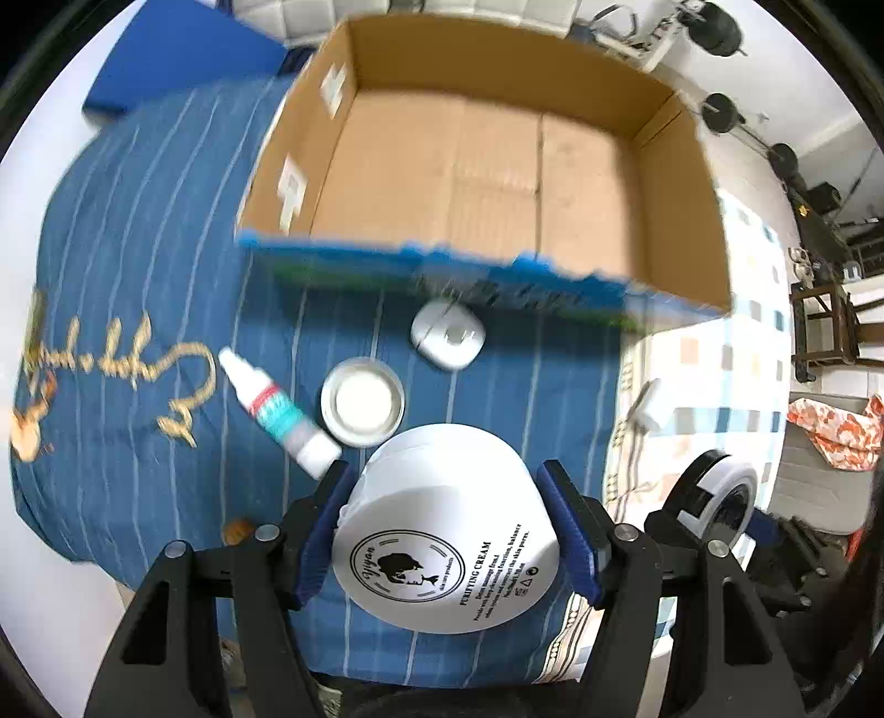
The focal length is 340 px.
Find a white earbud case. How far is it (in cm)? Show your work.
Pixel: (448, 334)
Edge pixels: (417, 312), (476, 355)
Size in pixels = sqrt((476 - 417)**2 + (355 - 312)**2) = 73 px
Real size ~ 6.1 cm
Depth = focal length * real size / size in pixels = 340 * 6.1 / 73 = 28.4 cm
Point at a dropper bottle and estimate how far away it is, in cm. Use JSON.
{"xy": [279, 412], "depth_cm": 26.4}
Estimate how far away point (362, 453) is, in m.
0.277
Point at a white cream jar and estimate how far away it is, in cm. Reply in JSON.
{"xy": [448, 531], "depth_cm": 7.9}
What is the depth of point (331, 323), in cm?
27.8
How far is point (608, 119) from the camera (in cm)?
28.5
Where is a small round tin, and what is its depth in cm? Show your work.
Pixel: (362, 401)
Edge pixels: (362, 357), (362, 448)
Size in pixels = 448 - 357 = 91 px
Real size ~ 7.6 cm
Depth = focal length * real size / size in pixels = 340 * 7.6 / 91 = 28.4 cm
